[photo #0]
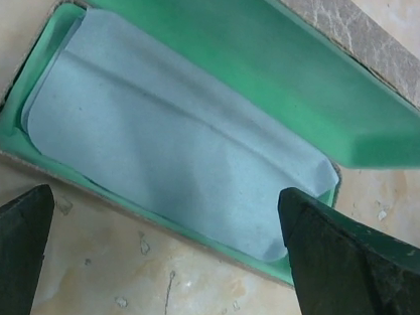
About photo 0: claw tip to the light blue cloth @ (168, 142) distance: 1.2 in
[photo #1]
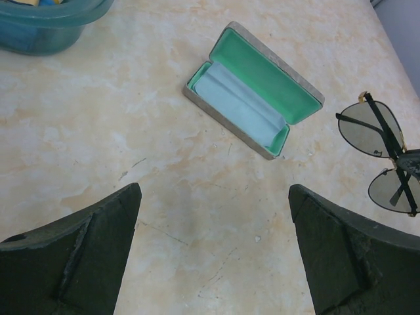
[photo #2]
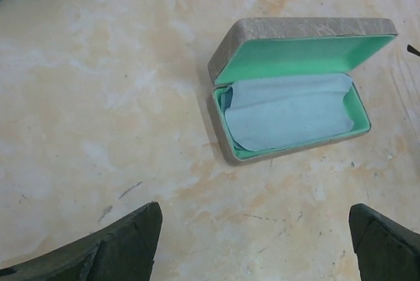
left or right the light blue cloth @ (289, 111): Right
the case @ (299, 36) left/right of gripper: Right
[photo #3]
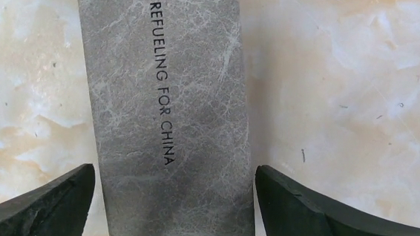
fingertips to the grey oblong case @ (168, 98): 1.7 in
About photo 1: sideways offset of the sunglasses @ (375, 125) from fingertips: Right: 6.1 in
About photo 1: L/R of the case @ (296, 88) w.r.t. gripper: Right
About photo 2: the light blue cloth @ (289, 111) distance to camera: 11.8 in
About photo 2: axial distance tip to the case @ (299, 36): 5.3 in
